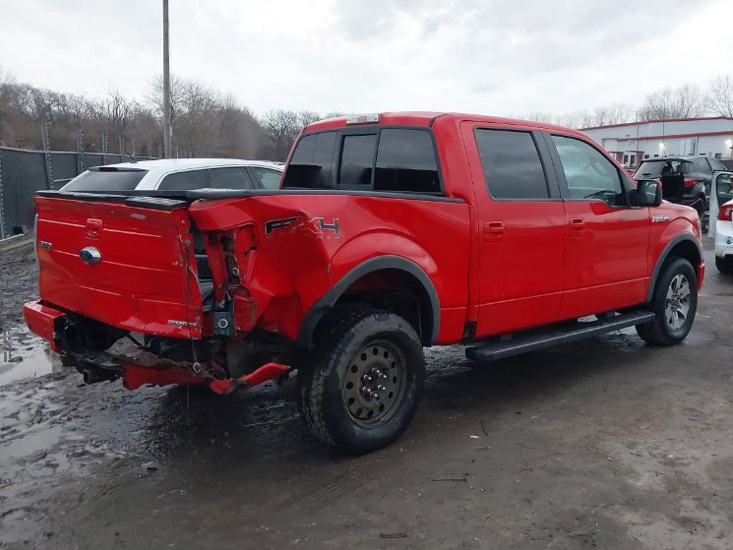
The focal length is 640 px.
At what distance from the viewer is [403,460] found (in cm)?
388

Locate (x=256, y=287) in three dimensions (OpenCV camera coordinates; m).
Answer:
(-0.58, 0.07, 3.34)

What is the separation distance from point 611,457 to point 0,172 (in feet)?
43.8

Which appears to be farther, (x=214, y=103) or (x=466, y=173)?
(x=214, y=103)

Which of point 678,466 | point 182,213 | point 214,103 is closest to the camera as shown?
point 182,213

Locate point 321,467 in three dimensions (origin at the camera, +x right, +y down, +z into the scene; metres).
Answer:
(-0.27, 1.14, 3.81)

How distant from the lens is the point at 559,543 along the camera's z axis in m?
3.01

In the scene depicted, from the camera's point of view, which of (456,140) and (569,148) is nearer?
(456,140)

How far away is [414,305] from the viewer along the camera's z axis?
14.5ft

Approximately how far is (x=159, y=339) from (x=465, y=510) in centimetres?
198

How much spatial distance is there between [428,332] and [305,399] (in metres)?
1.03

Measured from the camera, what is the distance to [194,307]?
3323 millimetres

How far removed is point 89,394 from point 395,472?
8.79 ft

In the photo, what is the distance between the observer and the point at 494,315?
15.0 ft

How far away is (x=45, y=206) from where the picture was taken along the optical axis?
4.06 metres

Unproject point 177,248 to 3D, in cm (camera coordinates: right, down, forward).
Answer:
(-96, -14, 326)

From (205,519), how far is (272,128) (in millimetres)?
60098

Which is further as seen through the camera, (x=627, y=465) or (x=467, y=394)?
(x=467, y=394)

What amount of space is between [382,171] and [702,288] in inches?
266

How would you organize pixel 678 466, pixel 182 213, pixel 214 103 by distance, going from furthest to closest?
1. pixel 214 103
2. pixel 678 466
3. pixel 182 213

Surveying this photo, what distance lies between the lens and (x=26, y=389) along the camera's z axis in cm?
509

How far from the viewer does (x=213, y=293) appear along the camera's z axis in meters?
3.37

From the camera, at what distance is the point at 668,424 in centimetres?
441
